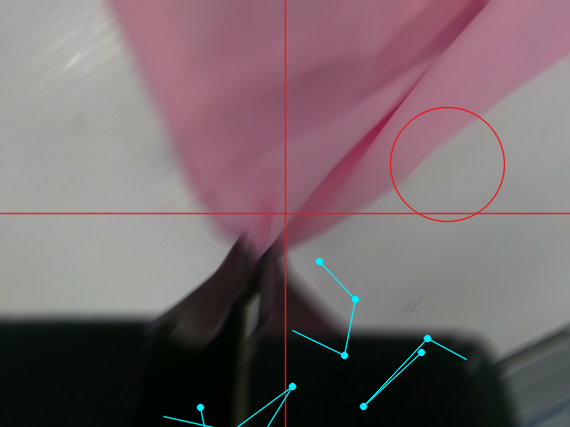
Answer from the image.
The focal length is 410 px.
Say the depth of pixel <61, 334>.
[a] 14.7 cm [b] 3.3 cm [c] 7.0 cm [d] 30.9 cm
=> [b]
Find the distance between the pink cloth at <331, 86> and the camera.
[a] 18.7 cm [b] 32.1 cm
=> [a]
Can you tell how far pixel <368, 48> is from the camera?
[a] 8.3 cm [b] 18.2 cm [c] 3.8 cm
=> [b]
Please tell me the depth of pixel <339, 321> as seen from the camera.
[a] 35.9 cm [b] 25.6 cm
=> [b]
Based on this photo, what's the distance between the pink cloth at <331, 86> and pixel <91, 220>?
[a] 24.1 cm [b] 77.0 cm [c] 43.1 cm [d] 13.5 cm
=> [d]
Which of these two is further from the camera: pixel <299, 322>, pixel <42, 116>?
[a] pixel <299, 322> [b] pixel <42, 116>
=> [b]
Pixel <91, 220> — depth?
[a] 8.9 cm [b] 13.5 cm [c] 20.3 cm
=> [c]
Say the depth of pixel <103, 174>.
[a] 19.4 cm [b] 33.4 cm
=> [a]
